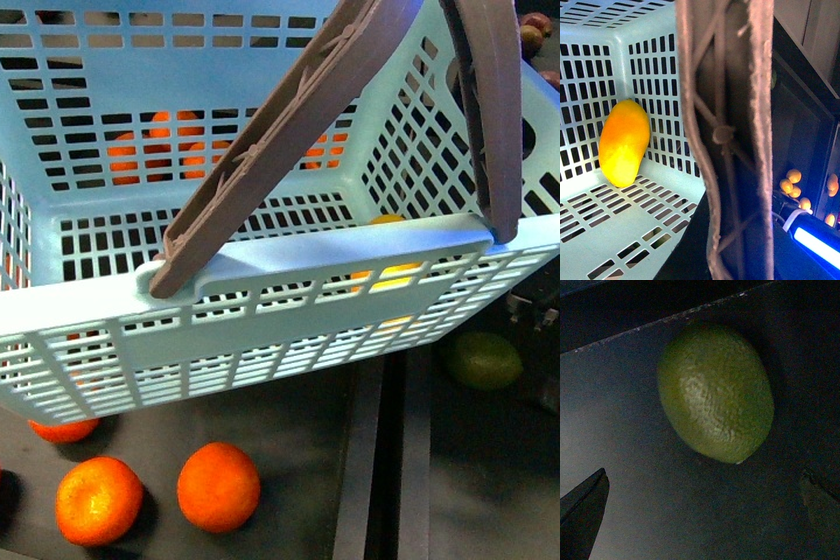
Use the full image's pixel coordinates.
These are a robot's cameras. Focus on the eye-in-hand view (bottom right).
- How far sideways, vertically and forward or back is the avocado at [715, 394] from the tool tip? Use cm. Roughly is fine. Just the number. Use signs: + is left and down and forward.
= (-1, -2, 3)
